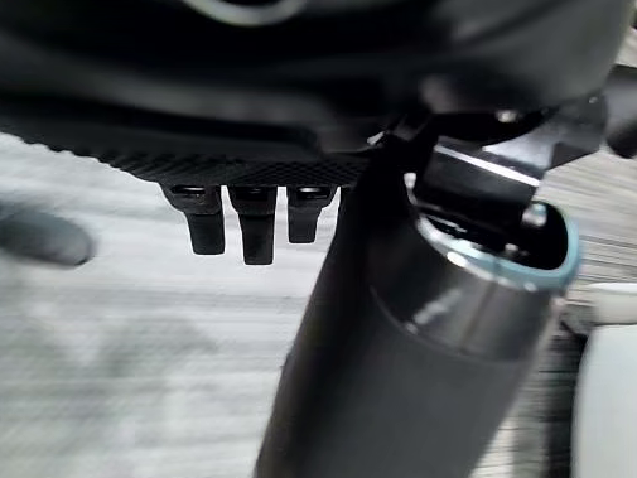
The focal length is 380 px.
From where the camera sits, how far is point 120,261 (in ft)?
1.712

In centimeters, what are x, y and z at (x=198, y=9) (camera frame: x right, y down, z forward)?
(-1.5, -2.8, 4.6)

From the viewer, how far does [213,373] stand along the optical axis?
0.562 m

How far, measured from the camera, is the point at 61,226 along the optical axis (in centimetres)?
49.7

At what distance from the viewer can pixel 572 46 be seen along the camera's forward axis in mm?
52

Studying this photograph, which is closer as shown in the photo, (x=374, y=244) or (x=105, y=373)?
(x=374, y=244)

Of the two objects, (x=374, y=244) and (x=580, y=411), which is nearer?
(x=374, y=244)

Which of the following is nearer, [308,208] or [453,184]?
[453,184]

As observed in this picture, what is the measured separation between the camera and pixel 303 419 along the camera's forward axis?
0.079 metres

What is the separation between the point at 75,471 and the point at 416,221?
25.29 inches

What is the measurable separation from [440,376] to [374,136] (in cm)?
4.2

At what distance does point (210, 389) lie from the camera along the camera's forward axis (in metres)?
0.562

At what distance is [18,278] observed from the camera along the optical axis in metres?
0.485

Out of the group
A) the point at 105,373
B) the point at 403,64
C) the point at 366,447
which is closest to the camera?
the point at 403,64

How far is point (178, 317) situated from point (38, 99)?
0.533 m

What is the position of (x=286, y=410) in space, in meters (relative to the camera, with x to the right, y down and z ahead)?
(-0.007, 0.037, 0.084)

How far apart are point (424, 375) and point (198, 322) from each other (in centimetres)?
53.4

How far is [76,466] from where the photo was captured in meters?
0.511

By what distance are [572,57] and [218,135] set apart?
53mm

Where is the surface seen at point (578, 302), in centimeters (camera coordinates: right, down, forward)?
(53.2, 12.9, 79.4)

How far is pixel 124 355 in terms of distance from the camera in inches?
20.74

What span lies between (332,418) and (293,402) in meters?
0.011

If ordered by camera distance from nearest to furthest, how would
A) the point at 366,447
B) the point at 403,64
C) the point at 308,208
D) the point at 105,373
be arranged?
the point at 403,64 → the point at 366,447 → the point at 308,208 → the point at 105,373
